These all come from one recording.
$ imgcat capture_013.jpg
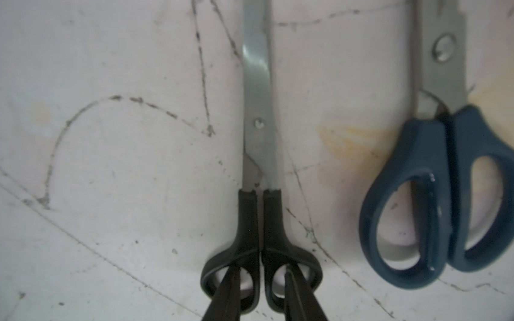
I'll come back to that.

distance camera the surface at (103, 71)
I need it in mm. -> It's roughly 67 millimeters from the lens.
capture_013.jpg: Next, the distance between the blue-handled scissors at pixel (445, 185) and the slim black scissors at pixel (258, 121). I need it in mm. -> They're about 71 millimeters apart.
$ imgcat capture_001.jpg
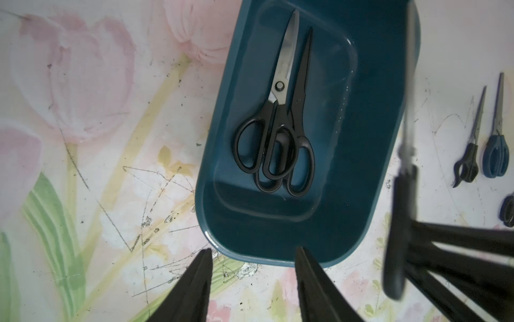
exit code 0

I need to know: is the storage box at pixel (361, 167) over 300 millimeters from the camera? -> no
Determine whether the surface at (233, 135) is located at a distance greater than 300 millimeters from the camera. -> no
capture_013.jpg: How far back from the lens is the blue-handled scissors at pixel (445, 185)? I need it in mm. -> About 72 millimeters.
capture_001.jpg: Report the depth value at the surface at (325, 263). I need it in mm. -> That's 166 millimeters.
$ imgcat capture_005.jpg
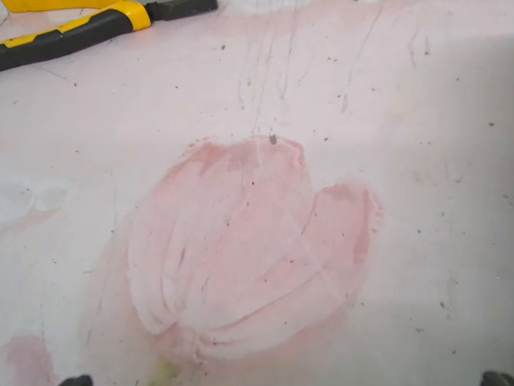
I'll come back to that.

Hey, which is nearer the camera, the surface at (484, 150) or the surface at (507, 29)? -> The surface at (484, 150) is closer to the camera.
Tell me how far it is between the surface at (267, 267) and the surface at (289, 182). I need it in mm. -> Best guess: 42 millimeters.
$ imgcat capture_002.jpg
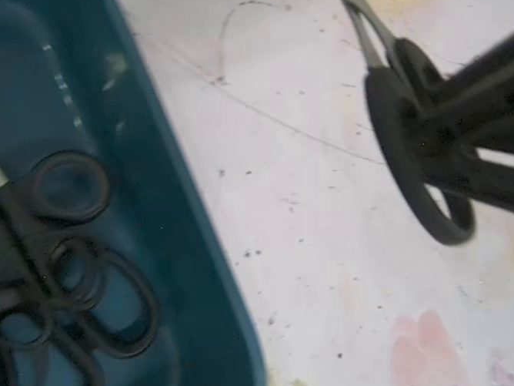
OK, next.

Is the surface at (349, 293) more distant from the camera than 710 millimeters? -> no
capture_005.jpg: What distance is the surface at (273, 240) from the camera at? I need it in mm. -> I'd say 181 millimeters.
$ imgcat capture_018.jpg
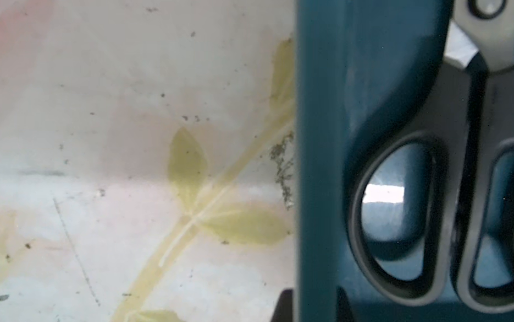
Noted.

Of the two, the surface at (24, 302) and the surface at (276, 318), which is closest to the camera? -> Should be the surface at (276, 318).
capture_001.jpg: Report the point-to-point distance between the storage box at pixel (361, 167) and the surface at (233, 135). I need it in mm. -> Around 144 millimeters, point to point.
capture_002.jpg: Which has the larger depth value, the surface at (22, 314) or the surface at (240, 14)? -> The surface at (240, 14), it's more distant.
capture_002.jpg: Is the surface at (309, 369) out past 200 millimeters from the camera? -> yes
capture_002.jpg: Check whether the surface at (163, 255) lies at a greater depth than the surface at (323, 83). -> no
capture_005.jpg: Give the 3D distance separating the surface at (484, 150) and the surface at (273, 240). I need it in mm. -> My estimate is 107 millimeters.
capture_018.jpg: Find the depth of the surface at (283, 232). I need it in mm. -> It's about 133 millimeters away.
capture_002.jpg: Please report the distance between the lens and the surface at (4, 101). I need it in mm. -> Roughly 242 millimeters.
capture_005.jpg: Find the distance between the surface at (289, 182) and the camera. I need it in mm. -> Approximately 197 millimeters.
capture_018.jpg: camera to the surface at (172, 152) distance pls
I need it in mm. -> Roughly 125 millimeters from the viewpoint.
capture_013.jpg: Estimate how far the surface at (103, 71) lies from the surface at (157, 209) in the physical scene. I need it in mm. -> Looks like 49 millimeters.
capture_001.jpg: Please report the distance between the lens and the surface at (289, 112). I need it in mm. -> That's 206 millimeters.
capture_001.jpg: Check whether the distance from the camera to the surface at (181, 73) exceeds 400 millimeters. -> no
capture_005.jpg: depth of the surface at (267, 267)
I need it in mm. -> The camera is 175 millimeters from the surface at (267, 267).
